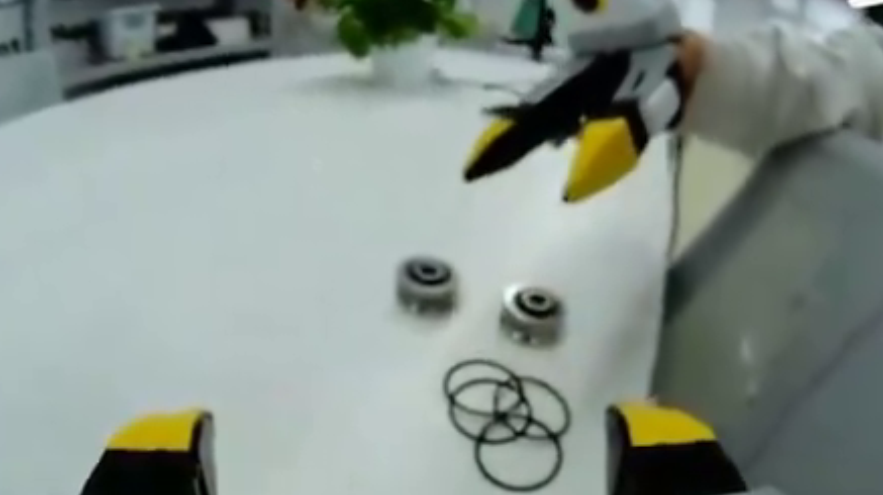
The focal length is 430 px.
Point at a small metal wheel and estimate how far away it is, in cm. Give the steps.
Location: (423, 279)
Opposite edges: (397, 285), (457, 285)
Size in pixels = 457 - 397 = 60 px
Actual size ≈ 3.9 cm
Distance = focal length * actual size / size in pixels = 430 * 3.9 / 60 = 27.9 cm
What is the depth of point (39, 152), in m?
0.48
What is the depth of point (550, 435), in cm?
18.8
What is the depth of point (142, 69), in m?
2.11
